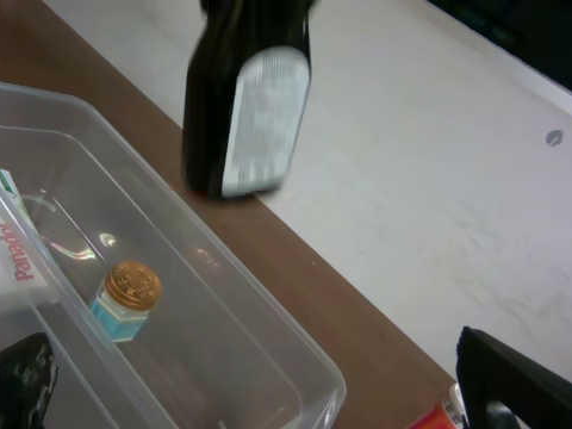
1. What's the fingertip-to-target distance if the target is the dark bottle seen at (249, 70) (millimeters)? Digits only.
99
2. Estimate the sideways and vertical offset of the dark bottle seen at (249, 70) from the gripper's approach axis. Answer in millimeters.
right: 2 and up: 60
